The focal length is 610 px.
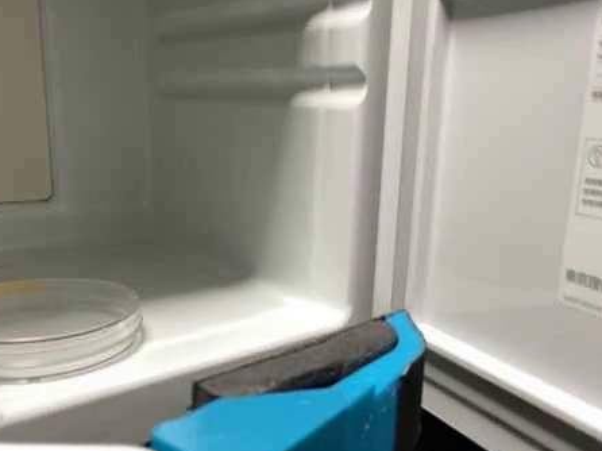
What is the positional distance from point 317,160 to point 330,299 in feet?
0.29

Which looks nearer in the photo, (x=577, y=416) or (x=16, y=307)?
(x=577, y=416)

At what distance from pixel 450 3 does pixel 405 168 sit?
0.08 meters

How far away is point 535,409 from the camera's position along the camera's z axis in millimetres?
260

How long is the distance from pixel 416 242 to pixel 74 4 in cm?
37.7

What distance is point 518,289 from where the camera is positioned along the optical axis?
268 mm

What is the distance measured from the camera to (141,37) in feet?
1.84

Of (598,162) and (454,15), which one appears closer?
(598,162)

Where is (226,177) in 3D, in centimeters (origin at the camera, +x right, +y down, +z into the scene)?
(-5.9, -3.8, 48.4)

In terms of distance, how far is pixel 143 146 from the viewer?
1.895 feet

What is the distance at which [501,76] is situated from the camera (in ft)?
0.88

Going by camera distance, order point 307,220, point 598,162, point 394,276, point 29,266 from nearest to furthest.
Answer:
point 598,162, point 394,276, point 307,220, point 29,266

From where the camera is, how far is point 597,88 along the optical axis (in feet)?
0.75

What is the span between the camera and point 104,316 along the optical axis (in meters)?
0.36

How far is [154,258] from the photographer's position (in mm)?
520

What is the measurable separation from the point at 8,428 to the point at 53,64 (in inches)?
14.10

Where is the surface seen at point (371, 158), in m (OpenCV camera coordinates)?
(0.041, -0.039, 0.355)
